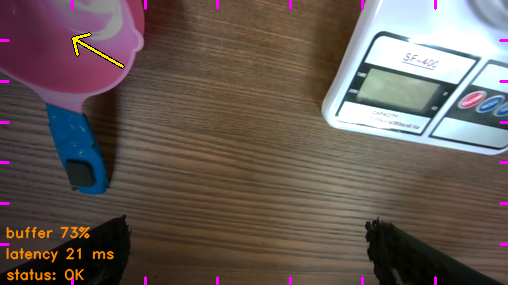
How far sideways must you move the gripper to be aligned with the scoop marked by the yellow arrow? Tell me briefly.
That's 9.5 cm to the left.
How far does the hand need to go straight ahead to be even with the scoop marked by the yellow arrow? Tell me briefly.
7.4 cm along the approach axis.
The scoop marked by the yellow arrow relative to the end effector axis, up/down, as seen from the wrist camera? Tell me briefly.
6.2 cm up.
